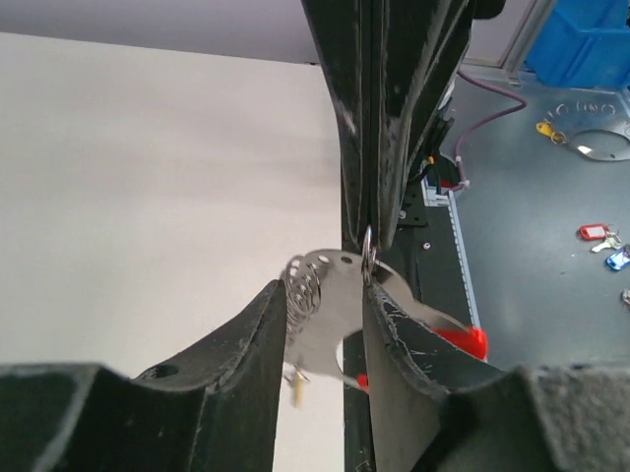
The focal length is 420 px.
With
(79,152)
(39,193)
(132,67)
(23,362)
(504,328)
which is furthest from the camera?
(132,67)

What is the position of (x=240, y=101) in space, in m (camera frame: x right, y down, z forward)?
(-0.118, -0.215, 0.680)

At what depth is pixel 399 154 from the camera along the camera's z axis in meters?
0.112

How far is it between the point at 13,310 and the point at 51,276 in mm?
49

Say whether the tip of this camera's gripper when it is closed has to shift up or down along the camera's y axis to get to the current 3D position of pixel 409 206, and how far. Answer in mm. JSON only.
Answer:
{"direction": "up", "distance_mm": 59}

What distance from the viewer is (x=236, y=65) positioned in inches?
28.80

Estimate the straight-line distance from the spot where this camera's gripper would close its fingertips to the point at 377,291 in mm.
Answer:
24

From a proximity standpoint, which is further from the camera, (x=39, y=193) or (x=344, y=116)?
(x=39, y=193)

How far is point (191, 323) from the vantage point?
46.9 centimetres

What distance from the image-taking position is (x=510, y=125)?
70.5cm

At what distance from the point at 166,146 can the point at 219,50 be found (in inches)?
11.69

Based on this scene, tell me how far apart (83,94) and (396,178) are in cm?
68.6

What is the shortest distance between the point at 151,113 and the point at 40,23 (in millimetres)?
334

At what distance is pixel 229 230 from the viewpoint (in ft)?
1.773

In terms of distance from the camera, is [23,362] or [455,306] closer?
[23,362]

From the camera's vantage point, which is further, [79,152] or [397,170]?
[79,152]

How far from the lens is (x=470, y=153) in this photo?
0.656 meters

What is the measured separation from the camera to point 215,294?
0.490m

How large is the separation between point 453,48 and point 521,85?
0.759 meters

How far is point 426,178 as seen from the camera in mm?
620

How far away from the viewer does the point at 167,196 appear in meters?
0.561

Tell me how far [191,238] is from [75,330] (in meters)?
0.160

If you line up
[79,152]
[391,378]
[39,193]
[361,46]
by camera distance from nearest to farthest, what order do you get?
1. [391,378]
2. [361,46]
3. [39,193]
4. [79,152]

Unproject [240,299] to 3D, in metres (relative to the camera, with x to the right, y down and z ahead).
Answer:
(-0.085, 0.073, 0.490)

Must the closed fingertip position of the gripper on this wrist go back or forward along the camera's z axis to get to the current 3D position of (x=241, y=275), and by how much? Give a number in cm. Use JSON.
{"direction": "forward", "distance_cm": 35.7}

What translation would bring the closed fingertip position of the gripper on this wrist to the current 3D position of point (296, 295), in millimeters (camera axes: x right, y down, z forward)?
(-10, 3, 1)

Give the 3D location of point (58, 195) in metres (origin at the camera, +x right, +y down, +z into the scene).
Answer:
(-0.327, -0.052, 0.547)
